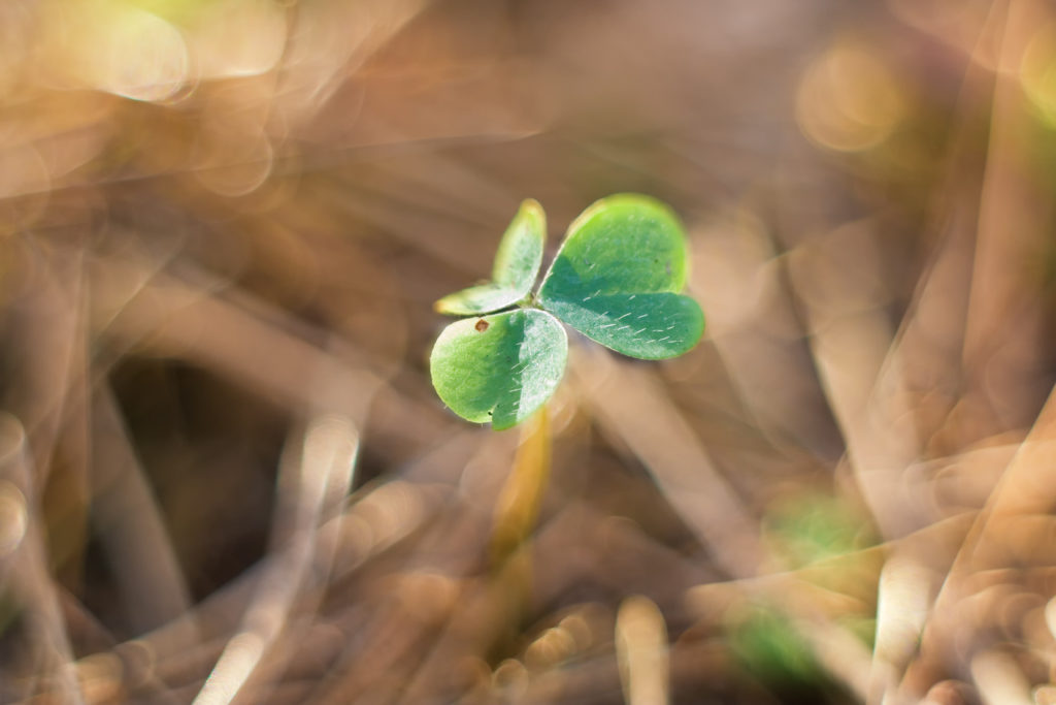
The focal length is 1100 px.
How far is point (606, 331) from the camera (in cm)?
6.6
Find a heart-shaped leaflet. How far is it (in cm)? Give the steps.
Pixel: (625, 280)
Endpoints: (587, 209), (667, 356)
Size in pixels = sqrt((667 - 587)^2 + (356 - 209)^2) = 167 px
Physical size: about 1.0 cm
Depth = focal length * physical size / size in pixels = 1100 * 1.0 / 167 = 6.6 cm
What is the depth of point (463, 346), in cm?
6.5
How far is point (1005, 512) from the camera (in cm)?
8.5
